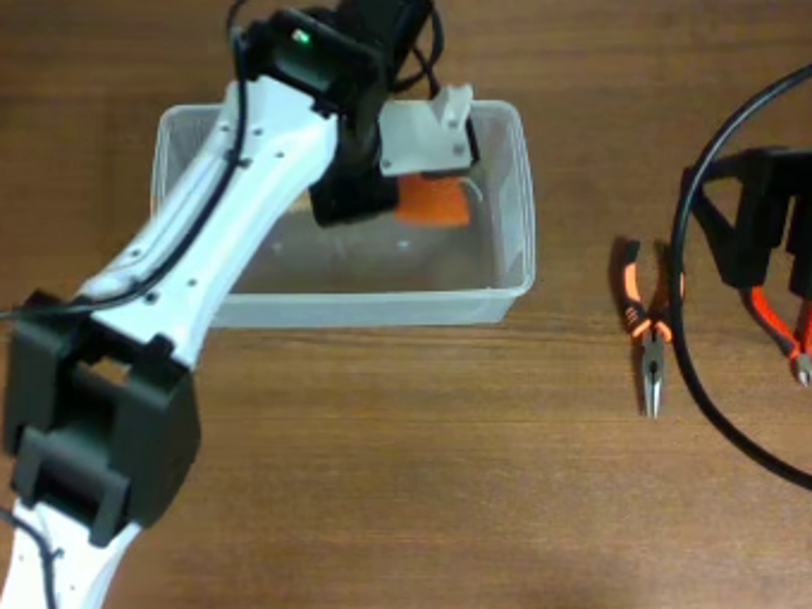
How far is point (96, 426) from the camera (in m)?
0.57
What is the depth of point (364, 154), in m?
0.75
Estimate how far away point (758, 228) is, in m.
0.50
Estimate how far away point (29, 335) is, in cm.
53.2
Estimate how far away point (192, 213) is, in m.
0.57
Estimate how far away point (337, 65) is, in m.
0.62
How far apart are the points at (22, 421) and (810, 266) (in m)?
0.40
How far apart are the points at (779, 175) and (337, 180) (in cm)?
34.7
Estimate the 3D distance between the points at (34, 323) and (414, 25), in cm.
33.5
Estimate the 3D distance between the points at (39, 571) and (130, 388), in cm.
15.2
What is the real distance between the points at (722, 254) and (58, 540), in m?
0.38
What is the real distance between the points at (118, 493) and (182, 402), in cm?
7.1
